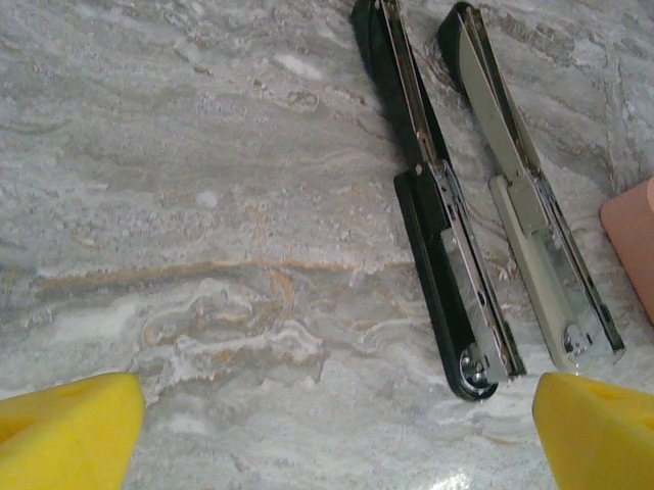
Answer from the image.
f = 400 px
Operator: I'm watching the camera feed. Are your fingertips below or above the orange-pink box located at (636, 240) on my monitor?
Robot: below
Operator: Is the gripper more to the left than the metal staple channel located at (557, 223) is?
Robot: yep
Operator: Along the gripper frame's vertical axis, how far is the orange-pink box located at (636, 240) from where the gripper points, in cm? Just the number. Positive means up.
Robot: -6.1
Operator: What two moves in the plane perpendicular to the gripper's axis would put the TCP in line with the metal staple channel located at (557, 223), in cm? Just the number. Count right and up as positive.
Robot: [15.3, -3.4]
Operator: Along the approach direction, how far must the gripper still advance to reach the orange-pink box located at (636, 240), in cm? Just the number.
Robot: 22.2
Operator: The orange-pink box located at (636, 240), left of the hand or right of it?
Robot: right
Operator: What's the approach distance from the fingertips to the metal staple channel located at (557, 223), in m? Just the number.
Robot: 0.190
